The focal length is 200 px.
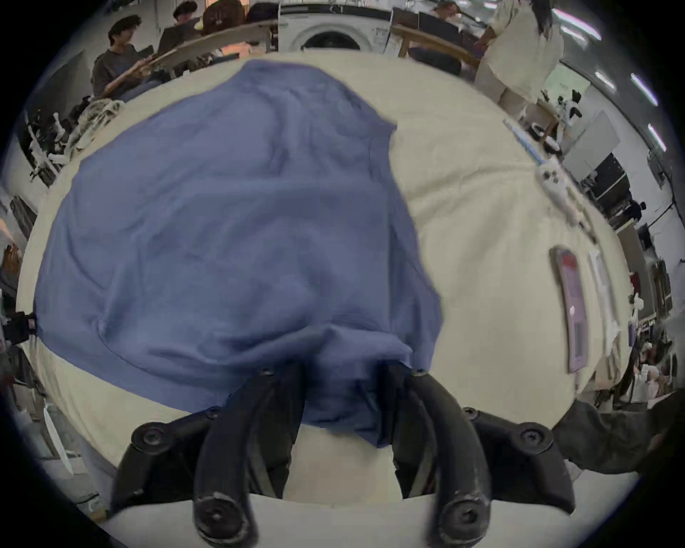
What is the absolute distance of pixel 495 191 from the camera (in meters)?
0.174

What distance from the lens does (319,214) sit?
138 millimetres

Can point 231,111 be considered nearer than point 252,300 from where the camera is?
No

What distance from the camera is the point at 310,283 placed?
0.122 metres

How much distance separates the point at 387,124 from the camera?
0.184 m

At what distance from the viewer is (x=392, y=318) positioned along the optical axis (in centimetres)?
12.4

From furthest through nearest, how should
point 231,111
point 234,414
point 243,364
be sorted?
point 231,111, point 243,364, point 234,414

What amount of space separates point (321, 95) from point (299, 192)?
180mm

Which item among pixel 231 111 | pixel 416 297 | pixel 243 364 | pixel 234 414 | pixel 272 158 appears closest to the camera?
pixel 234 414

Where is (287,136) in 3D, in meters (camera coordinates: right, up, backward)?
(-0.052, 0.132, -0.160)

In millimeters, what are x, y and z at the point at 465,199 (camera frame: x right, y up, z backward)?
(114, 69, -158)

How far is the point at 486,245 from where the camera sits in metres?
0.144

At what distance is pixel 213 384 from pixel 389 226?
16.4cm

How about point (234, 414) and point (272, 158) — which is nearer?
point (234, 414)

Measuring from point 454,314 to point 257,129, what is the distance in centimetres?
24.6

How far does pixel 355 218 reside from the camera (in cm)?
14.1

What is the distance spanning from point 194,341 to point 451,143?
0.324 m

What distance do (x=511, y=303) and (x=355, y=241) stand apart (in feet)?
0.468

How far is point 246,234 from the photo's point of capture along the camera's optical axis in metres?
0.129

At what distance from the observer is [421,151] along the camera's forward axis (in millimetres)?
177

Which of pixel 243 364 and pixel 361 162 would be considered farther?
pixel 361 162

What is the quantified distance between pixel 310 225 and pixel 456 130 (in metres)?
0.268

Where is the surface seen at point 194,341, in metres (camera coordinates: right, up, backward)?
(-0.095, -0.043, -0.104)
